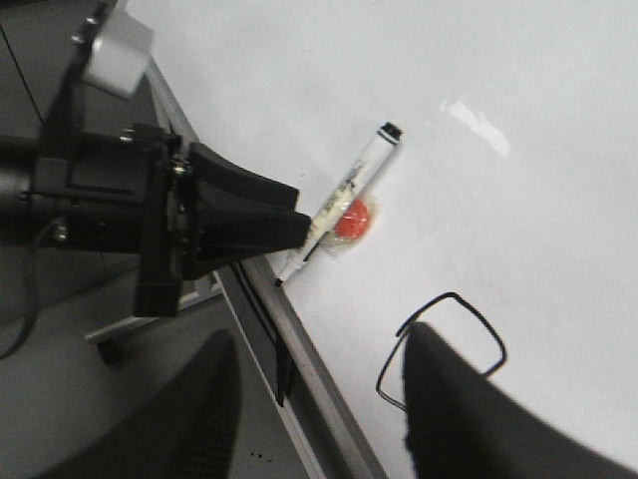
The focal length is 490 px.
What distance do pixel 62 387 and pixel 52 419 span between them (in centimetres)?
7.5

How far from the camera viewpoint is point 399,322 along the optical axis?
29.4cm

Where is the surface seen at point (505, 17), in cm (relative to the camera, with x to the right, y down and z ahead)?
(10.0, -11.6, 27.0)

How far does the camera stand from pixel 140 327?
1283mm

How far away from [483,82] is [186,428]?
253mm

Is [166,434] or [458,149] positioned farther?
[458,149]

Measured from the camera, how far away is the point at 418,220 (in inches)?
11.51

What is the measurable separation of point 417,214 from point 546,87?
0.10 m

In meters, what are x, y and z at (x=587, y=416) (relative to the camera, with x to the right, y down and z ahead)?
(0.119, 0.084, 0.222)

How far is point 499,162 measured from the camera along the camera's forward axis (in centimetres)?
26.2

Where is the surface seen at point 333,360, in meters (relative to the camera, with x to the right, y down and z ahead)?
(0.007, 0.087, 0.324)

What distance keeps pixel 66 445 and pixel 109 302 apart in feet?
1.18

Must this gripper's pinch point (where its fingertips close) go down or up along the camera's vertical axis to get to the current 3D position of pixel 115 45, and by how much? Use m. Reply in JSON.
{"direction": "up", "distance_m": 0.107}

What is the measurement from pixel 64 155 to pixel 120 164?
0.02 metres

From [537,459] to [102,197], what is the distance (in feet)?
0.70

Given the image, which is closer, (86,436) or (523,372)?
(523,372)

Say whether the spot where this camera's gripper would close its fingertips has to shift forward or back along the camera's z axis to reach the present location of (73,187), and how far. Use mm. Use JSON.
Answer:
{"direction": "forward", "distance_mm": 104}

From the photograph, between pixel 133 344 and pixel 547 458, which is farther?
pixel 133 344

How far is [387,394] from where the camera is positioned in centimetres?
29.4

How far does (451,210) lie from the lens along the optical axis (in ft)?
0.91

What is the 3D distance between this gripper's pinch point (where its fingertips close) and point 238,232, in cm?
15.0

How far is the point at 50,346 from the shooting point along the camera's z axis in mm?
1233

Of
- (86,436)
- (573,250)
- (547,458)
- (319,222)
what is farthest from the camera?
(86,436)

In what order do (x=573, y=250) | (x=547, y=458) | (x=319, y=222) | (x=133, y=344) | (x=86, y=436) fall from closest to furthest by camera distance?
(x=547, y=458) → (x=573, y=250) → (x=319, y=222) → (x=86, y=436) → (x=133, y=344)

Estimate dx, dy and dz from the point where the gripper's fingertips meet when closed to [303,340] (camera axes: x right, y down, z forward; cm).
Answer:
(-1.4, 4.7, 22.6)

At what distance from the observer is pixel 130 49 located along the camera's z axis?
0.675ft

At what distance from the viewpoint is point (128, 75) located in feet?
0.69
